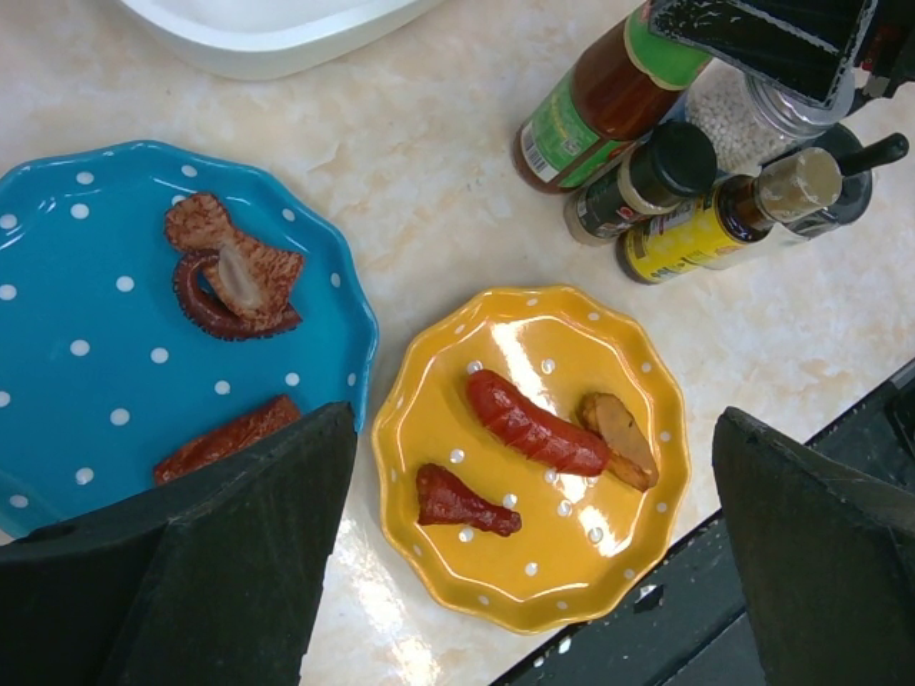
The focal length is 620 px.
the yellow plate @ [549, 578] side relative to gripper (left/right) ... Right.
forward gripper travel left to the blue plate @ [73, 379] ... 0.089 meters.
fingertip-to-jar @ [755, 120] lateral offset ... Right by 0.111 meters.
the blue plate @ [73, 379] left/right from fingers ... Left by 0.212 meters.
